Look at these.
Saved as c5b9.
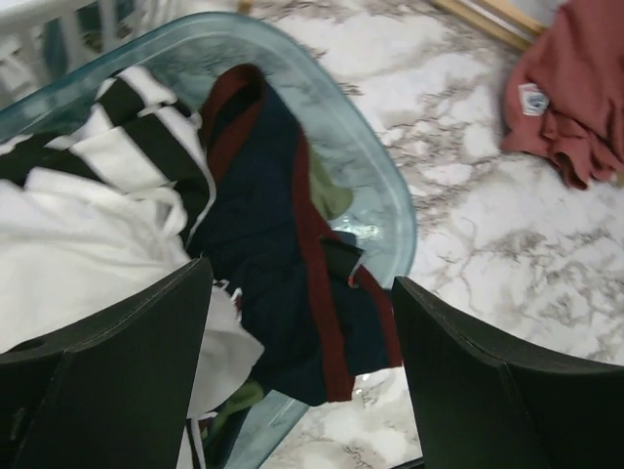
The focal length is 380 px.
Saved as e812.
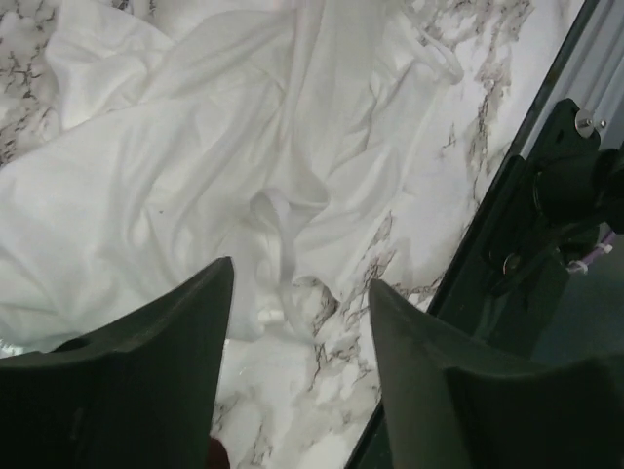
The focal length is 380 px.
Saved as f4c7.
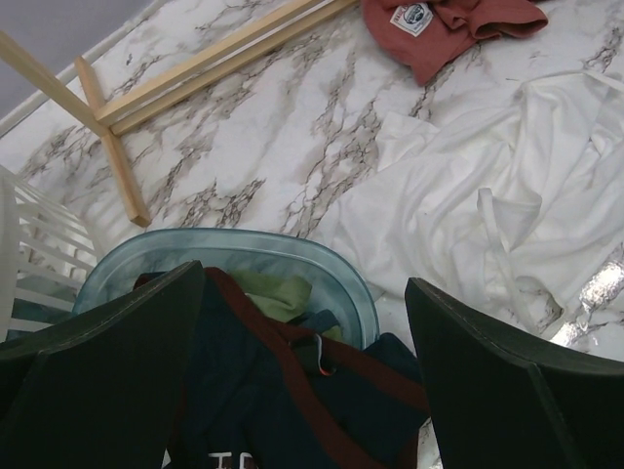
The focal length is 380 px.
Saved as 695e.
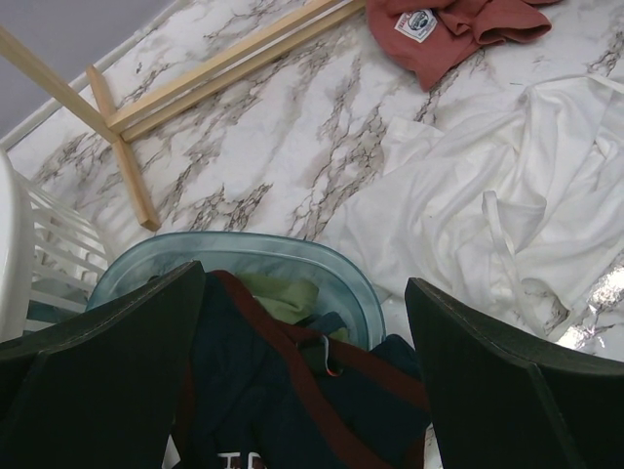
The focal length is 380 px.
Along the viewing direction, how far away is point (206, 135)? 46.4cm
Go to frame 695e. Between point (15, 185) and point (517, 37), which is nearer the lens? point (15, 185)
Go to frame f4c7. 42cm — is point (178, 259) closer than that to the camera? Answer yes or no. yes
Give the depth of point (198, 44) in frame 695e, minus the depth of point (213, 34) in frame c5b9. 25.7cm
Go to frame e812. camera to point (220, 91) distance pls 23.3cm
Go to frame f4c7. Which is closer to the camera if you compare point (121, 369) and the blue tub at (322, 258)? point (121, 369)
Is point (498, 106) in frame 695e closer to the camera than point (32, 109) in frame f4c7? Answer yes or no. yes
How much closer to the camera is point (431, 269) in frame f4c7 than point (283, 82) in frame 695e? 13.4cm
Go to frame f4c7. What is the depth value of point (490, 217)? 29.3cm
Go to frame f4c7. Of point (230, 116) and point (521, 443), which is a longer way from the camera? point (230, 116)
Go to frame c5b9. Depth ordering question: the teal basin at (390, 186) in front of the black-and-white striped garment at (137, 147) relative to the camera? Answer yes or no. no
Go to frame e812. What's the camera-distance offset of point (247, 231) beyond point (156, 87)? 3.2cm
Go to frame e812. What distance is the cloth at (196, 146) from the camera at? 22.3cm
